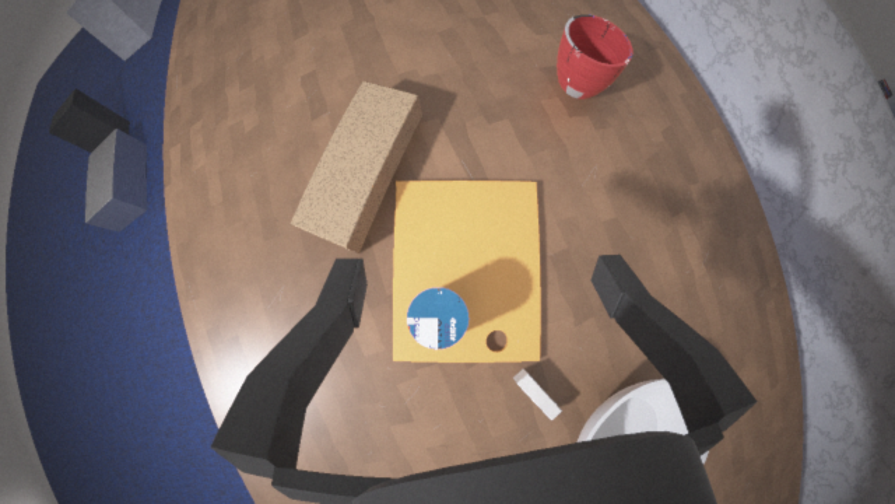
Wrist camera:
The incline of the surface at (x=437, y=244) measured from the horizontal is 0°.
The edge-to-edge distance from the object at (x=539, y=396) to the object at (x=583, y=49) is 28 cm.
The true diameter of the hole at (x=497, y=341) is 2 cm.
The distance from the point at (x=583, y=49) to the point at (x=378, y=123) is 24 cm.
